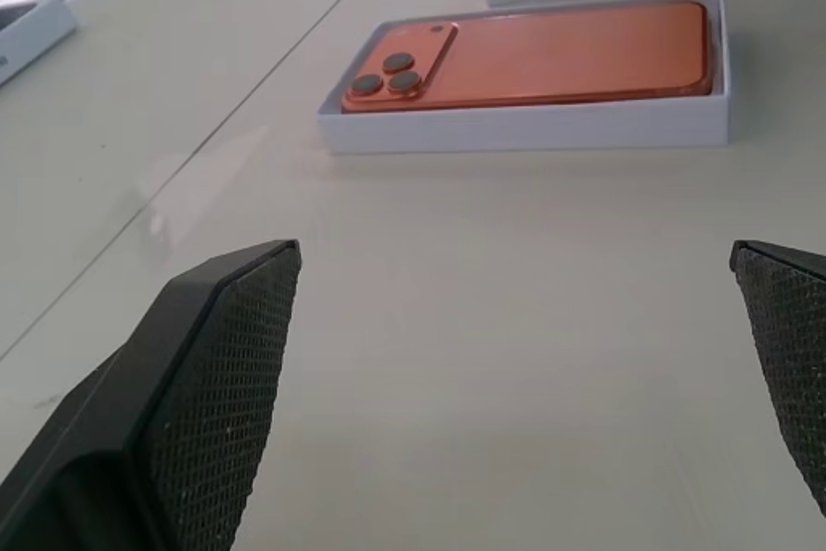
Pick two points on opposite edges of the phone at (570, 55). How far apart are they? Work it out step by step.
Real span ≈ 15.9 cm
Edge pixels: (357, 68), (709, 47)
Span in the image = sqrt((709 - 357)^2 + (68 - 47)^2) = 353 px
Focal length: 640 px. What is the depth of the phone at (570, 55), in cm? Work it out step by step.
Depth = focal length * real span / span in the image = 640 * 15.9 / 353 = 28.8 cm
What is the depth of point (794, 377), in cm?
8.6
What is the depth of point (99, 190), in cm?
32.5
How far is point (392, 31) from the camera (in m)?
0.331
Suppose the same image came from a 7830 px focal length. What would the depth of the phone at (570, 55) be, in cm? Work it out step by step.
Depth = focal length * real span / span in the image = 7830 * 15.9 / 353 = 352.7 cm
